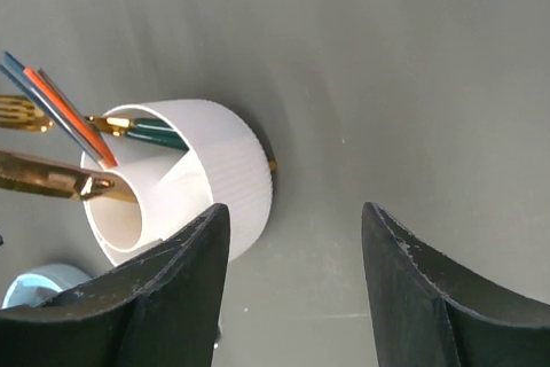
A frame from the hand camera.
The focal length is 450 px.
How much more forward travel do the fingers need to be level with the round white divided container at pixel [222, 169]?

11.7 cm

does the tool need to go right to center on the round white divided container at pixel [222, 169]
(yes/no)

no

